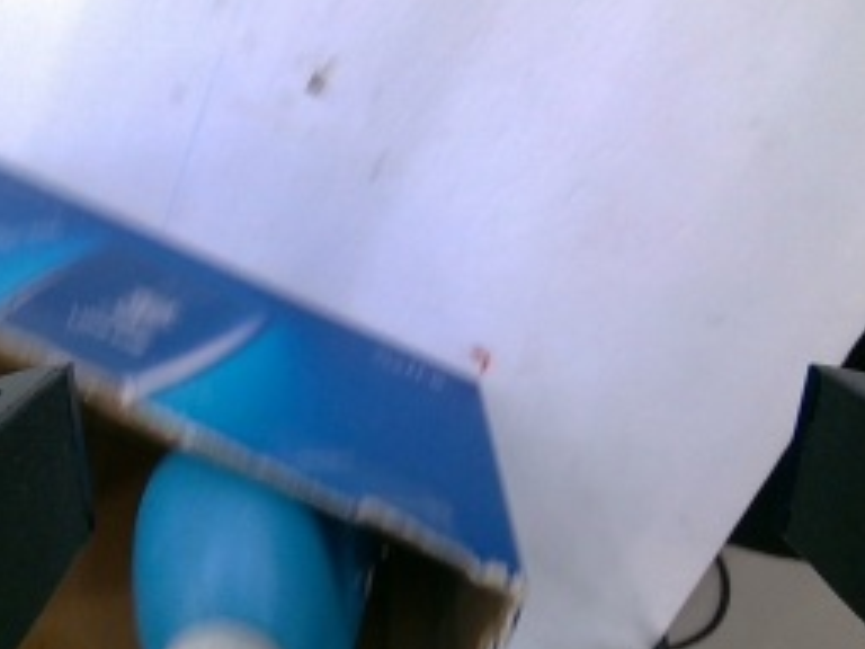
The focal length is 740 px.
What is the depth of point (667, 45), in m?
0.287
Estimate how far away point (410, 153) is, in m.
0.304
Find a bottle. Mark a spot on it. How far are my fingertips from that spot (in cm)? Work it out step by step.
Where the fingertips would meet: at (431, 424), depth ≈ 11.4 cm
Bottle: at (251, 569), depth ≈ 17.4 cm
Forward = object depth - fingertip depth = 17.4 - 11.4 = 6.0 cm
Right of the fingertips ≈ -3.7 cm
Down from the fingertips ≈ 3.9 cm
Straight-line distance = √(forward² + right² + down²) = √(6.0² + (-3.7)² + 3.9²) = 8.1 cm
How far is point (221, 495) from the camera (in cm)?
18.2
